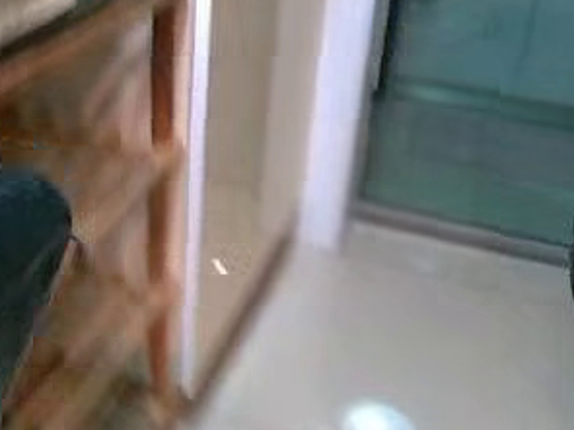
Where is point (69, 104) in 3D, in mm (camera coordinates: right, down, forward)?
(-215, -109, 764)

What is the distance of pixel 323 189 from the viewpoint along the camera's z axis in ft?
4.39

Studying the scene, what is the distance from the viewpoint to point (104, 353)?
0.87m

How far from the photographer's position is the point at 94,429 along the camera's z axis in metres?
0.98

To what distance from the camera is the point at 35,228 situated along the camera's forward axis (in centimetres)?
9.1

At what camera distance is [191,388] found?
1.04 meters

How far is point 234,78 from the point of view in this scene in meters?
0.88

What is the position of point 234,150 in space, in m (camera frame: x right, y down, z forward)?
(-0.063, -0.078, 0.943)

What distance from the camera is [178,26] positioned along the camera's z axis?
0.78 metres

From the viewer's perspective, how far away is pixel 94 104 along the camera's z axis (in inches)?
30.36

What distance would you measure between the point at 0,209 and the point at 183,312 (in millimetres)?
882

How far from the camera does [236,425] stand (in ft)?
3.57

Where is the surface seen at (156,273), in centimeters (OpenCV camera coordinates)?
(-15.2, 6.7, 91.9)
